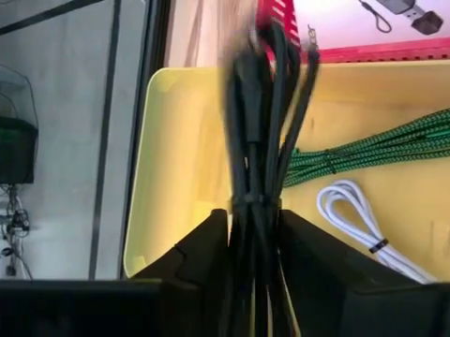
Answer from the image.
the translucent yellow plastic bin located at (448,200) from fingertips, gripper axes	5.1 in to the right, then 1.0 in down, then 3.0 in forward
